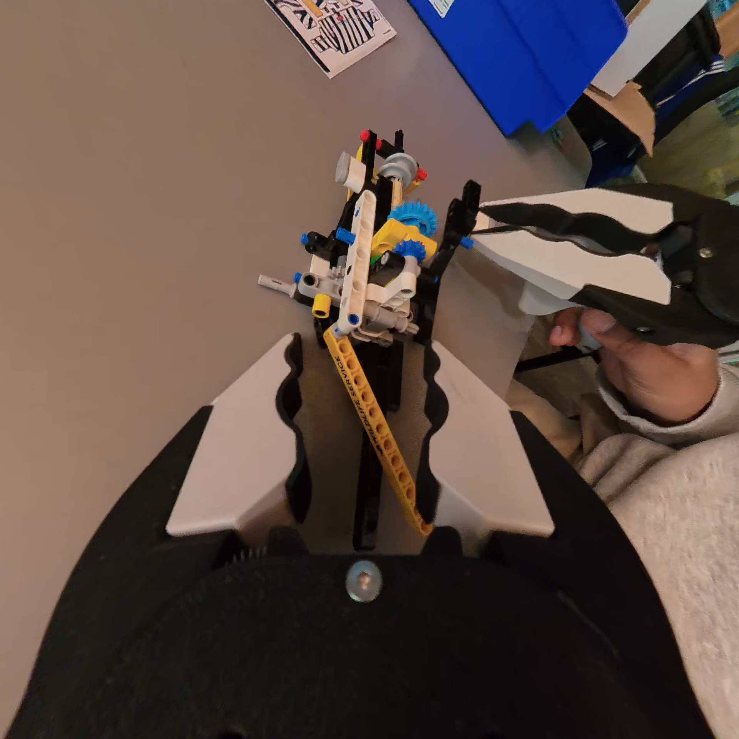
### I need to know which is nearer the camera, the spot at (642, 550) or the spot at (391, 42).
The spot at (642, 550)

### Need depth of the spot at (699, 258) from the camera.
Approx. 15.6 cm

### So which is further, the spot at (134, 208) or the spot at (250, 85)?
The spot at (250, 85)

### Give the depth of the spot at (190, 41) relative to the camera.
Approx. 15.8 cm

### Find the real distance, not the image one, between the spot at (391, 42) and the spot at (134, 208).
Approx. 25.5 cm

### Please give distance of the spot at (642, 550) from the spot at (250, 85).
Approx. 33.8 cm

